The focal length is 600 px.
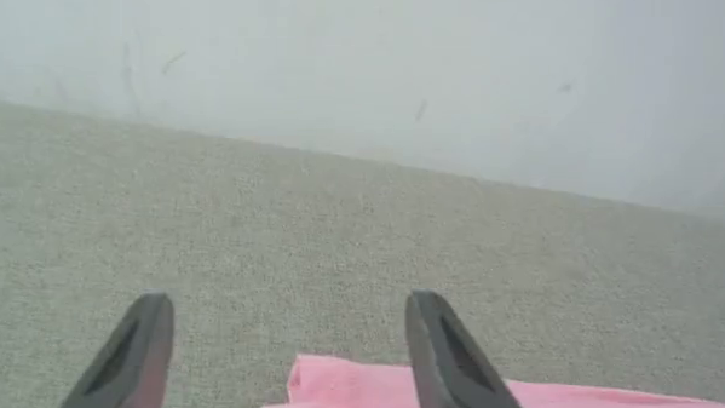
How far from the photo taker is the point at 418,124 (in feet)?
1.90

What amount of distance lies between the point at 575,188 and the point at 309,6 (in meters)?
0.34

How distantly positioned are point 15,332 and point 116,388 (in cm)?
17.2

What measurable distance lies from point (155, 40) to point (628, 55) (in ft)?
1.37

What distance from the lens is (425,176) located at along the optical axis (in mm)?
425

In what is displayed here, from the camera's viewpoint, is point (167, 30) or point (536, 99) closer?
point (167, 30)

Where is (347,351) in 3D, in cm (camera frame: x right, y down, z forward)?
(-0.7, 6.2, 24.8)

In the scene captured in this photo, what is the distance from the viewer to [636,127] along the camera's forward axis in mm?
608

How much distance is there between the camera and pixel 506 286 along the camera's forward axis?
0.32m

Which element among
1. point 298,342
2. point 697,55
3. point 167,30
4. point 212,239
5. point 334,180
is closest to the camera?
point 298,342

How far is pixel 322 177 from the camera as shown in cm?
38.1

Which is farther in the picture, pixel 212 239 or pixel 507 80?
pixel 507 80

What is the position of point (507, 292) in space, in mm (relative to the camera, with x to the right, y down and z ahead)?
(74, 47, 316)

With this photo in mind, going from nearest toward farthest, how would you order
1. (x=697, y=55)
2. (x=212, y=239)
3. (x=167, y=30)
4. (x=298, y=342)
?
1. (x=298, y=342)
2. (x=212, y=239)
3. (x=167, y=30)
4. (x=697, y=55)

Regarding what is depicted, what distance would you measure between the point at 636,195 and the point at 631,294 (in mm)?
344

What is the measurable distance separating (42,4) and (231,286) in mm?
352

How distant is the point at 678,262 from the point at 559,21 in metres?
0.24

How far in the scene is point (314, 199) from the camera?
0.35 meters

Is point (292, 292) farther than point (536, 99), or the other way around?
point (536, 99)

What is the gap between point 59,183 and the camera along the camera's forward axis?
1.002 feet

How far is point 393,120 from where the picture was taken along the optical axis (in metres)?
0.57

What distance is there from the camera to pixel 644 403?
259 millimetres

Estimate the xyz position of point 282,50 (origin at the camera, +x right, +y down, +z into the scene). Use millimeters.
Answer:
(-71, -132, 519)
